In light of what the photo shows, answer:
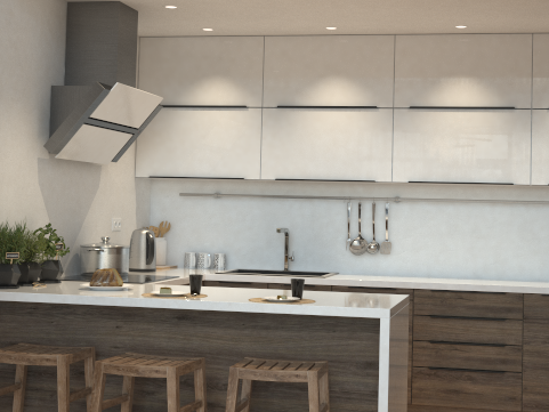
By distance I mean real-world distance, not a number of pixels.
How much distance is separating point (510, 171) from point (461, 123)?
0.43 meters

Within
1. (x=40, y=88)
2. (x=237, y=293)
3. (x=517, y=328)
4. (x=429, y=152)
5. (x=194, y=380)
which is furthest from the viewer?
(x=429, y=152)

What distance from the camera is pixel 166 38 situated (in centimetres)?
675

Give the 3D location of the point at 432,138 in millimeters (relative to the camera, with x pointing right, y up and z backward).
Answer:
(993, 425, -6335)

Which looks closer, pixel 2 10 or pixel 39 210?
pixel 2 10

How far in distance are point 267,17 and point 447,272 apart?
2.05m

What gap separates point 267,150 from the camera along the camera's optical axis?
658 cm

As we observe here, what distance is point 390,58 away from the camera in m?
6.40

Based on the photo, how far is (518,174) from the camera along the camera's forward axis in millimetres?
6207

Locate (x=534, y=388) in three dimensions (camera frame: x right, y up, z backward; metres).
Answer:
(1.52, -1.07, -5.92)

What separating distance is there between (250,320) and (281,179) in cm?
200

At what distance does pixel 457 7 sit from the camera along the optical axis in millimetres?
5502

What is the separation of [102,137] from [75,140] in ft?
0.91

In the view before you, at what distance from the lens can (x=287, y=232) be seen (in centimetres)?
673

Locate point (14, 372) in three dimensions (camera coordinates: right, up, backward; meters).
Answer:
(-1.24, -0.80, -4.94)

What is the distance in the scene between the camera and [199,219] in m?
7.02

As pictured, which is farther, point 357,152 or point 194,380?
point 357,152

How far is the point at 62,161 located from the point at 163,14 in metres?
1.07

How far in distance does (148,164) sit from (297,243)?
113 centimetres

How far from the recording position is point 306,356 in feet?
15.1

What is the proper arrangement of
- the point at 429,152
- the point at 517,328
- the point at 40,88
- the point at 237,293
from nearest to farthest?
the point at 237,293 < the point at 40,88 < the point at 517,328 < the point at 429,152

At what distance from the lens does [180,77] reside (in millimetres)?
6726

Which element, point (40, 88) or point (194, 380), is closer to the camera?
point (194, 380)
